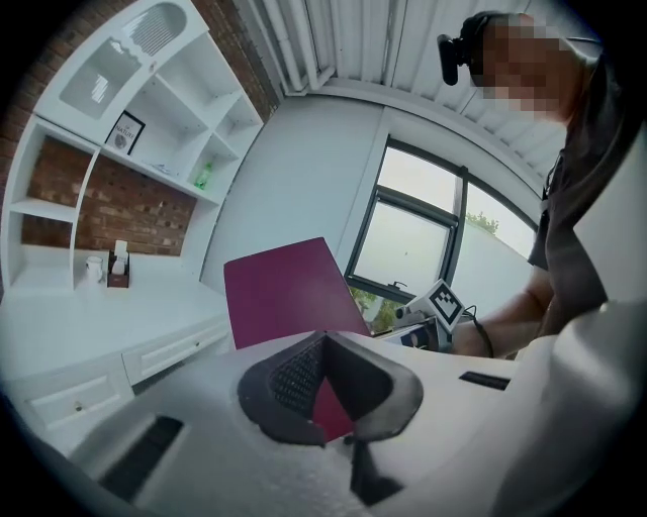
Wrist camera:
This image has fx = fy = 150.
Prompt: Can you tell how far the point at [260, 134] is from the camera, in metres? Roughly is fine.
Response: Looks like 1.20 metres.

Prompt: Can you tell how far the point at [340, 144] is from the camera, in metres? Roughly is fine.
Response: Looks like 1.10 metres.

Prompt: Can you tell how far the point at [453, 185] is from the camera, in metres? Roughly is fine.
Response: Looks like 1.31 metres.

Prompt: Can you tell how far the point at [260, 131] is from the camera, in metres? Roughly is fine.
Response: Looks like 1.19 metres.

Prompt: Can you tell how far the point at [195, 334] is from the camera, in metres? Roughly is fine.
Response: Looks like 0.47 metres.

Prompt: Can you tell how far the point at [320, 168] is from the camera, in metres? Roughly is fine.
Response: Looks like 1.11 metres.

